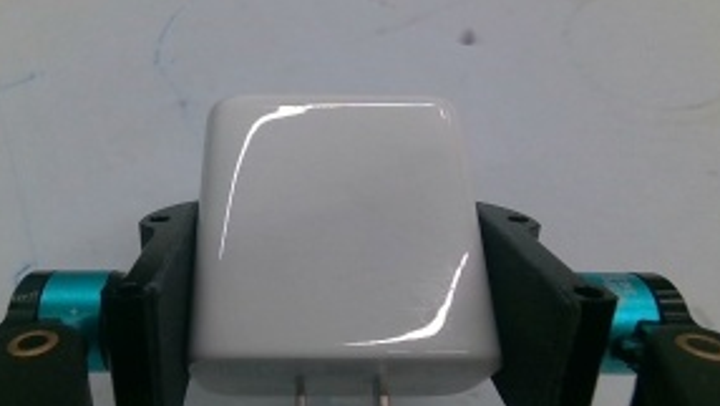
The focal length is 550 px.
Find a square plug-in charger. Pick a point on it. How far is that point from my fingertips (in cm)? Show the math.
Where the fingertips would meet: at (333, 249), depth ≈ 11.2 cm
Square plug-in charger: at (341, 308), depth ≈ 8.3 cm
Ahead = object depth − fingertip depth = 8.3 − 11.2 = -2.9 cm
Right of the fingertips ≈ -0.1 cm
Down from the fingertips ≈ 0.8 cm
Total distance = √(ahead² + right² + down²) = √((-2.9)² + (-0.1)² + 0.8²) = 3.0 cm
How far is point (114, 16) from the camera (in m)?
0.19
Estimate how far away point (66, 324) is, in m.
0.07
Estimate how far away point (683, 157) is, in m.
0.15
